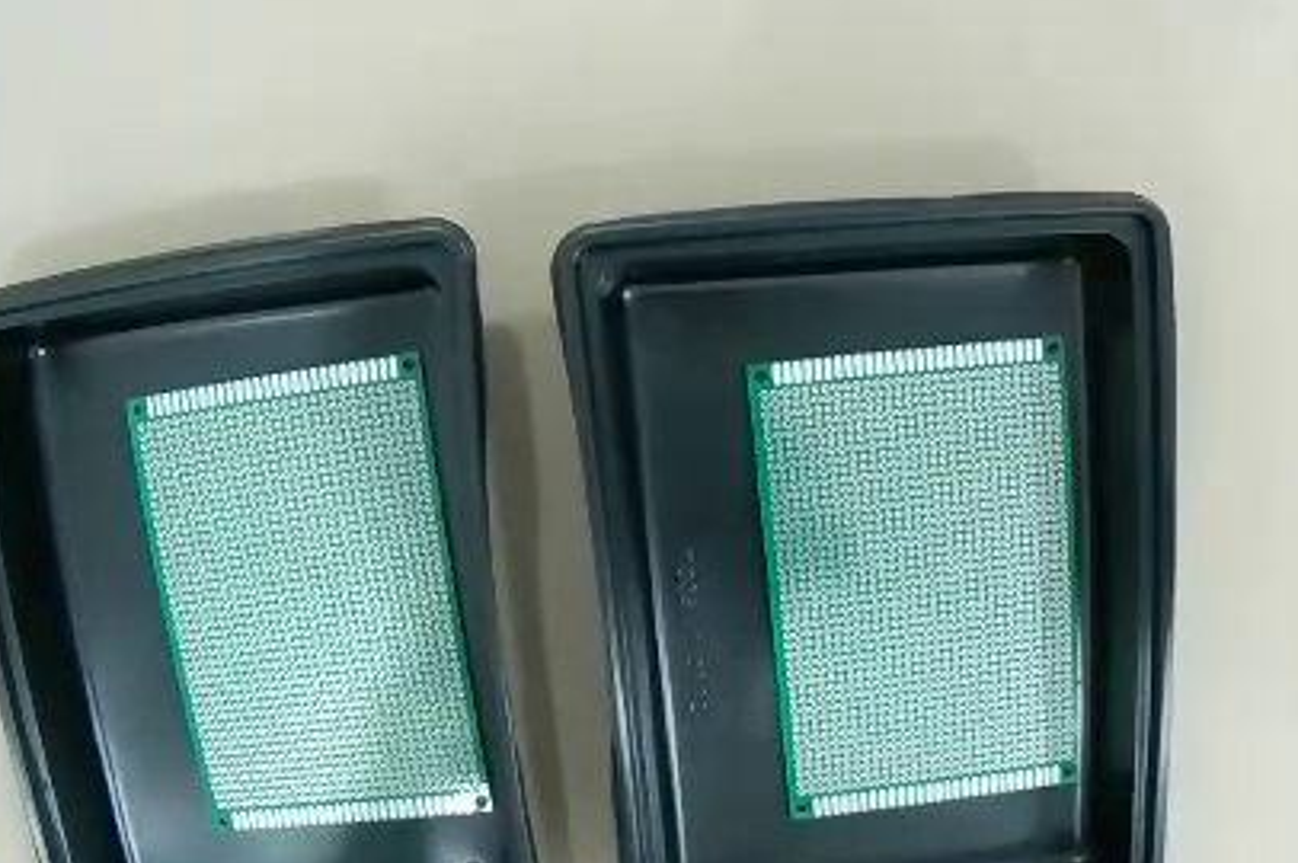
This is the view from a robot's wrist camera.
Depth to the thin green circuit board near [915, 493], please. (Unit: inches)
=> About 10.9 in
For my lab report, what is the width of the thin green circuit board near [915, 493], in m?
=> About 0.079 m
